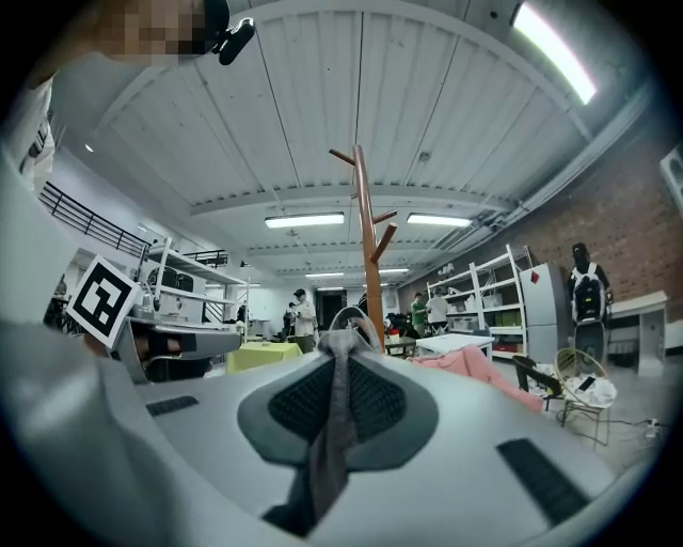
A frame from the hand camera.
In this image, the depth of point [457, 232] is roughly 2.8 m.
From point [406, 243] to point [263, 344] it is 3.5 m.
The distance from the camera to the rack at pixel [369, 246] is 0.4 m.
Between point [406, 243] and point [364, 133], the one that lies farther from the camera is point [406, 243].
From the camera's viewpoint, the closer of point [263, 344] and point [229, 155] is point [229, 155].
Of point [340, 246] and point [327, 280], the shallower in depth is point [340, 246].
